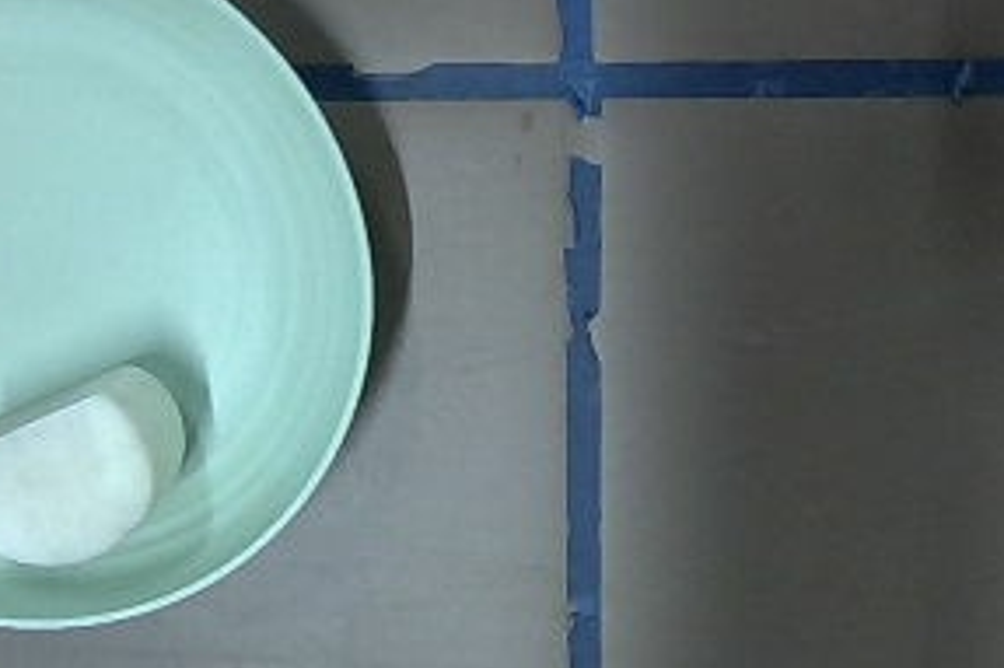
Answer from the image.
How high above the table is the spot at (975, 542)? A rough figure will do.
Its height is 0 in.
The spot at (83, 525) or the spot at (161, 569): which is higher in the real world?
The spot at (83, 525) is higher.
